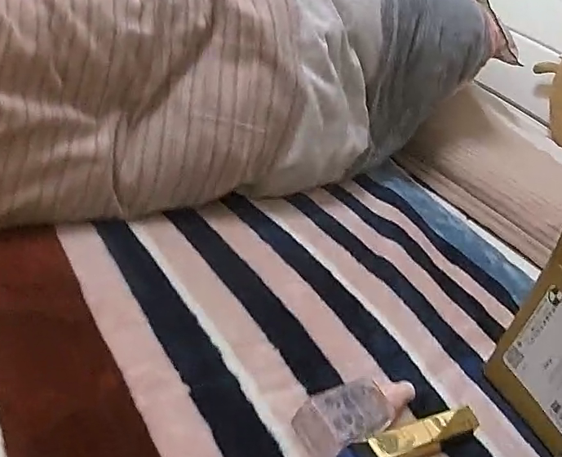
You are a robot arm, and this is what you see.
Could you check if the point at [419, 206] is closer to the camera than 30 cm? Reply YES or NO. NO
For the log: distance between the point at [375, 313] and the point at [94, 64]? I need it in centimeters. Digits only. 29.3
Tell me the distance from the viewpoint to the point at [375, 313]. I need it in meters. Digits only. 0.390
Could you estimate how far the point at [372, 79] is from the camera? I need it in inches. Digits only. 21.5
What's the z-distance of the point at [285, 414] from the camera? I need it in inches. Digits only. 10.9
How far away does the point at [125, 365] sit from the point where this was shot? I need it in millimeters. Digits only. 271
